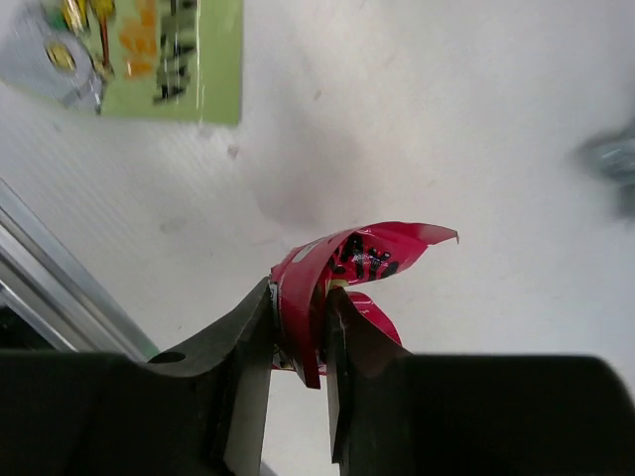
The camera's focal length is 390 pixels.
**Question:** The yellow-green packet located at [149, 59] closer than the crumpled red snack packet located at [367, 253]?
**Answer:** no

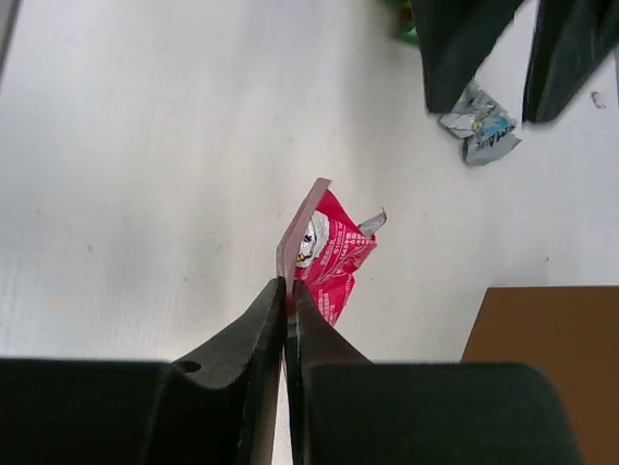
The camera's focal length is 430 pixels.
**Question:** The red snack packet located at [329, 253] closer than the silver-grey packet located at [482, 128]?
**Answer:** yes

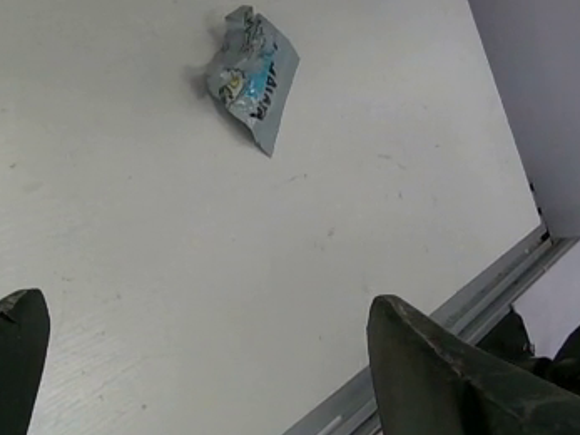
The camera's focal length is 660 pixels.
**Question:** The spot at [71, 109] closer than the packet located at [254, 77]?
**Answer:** yes

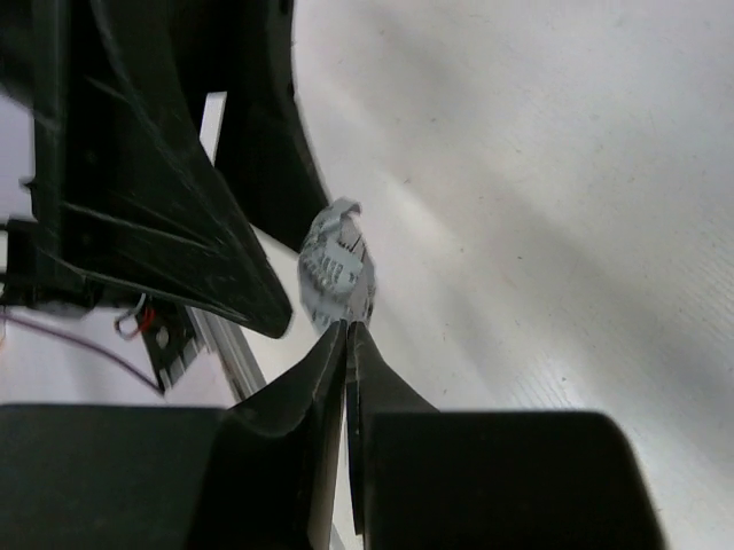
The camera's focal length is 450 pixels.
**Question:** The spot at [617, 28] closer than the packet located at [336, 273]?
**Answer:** no

